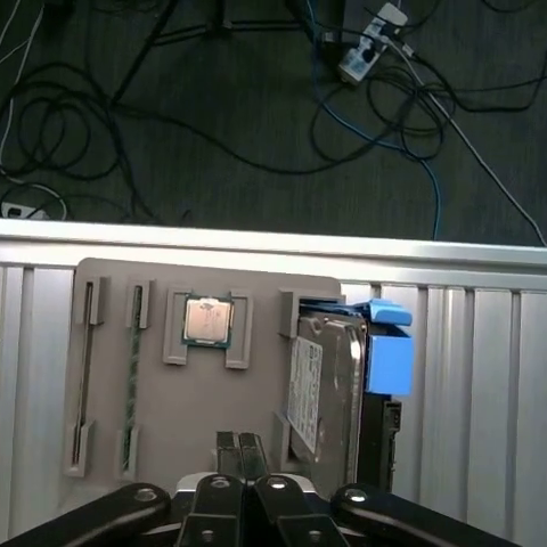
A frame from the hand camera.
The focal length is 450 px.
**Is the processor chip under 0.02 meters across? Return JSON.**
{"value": false}

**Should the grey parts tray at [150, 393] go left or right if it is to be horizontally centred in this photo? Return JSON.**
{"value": "right"}

